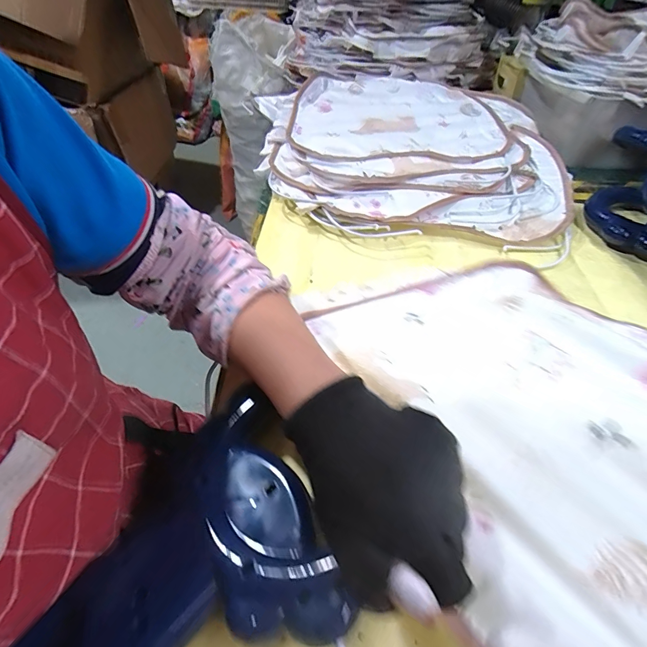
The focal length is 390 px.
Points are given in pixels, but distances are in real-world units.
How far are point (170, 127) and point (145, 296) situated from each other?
1.796 meters

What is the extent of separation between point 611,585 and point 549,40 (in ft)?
3.419

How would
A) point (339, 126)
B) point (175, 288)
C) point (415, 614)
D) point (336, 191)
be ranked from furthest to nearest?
point (339, 126) > point (336, 191) > point (175, 288) > point (415, 614)

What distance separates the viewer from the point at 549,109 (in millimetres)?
783

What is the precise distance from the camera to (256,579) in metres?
0.221

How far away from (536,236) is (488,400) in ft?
1.064

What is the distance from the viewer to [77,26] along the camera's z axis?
45.36 inches

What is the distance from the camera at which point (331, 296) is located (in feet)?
1.475

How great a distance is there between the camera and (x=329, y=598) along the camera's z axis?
206mm

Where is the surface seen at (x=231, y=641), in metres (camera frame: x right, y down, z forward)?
(-0.055, 0.190, 0.233)

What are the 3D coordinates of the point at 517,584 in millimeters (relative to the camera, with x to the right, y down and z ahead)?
(110, 148, 220)

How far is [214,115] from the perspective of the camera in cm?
250.2

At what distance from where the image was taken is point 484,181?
1.925 feet

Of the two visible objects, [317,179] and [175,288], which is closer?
[175,288]

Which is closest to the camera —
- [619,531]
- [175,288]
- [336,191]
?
[619,531]

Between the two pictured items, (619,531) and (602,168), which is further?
(602,168)

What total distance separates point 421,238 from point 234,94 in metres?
1.030

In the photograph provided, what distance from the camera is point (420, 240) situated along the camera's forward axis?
54.4cm

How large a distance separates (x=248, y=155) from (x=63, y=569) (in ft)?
4.579

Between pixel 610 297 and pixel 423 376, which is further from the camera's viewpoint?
pixel 610 297

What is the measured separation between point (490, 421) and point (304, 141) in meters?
0.545

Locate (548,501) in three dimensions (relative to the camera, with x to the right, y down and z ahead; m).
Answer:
(0.150, 0.119, 0.259)

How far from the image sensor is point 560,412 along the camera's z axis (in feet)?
1.009
